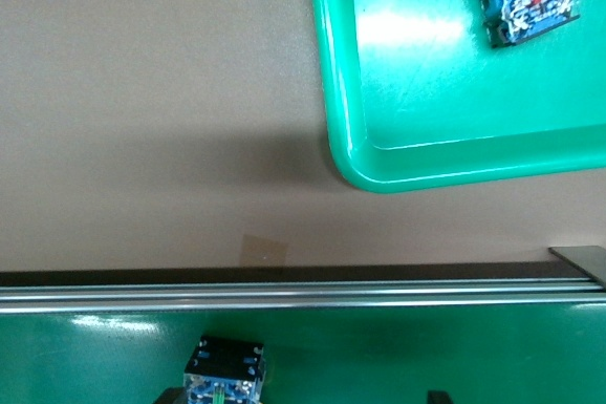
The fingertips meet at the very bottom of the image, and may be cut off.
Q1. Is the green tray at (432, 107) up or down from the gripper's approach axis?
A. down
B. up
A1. B

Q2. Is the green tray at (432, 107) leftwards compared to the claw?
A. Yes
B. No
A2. B

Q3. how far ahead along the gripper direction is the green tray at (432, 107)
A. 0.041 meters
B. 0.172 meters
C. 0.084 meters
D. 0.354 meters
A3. C

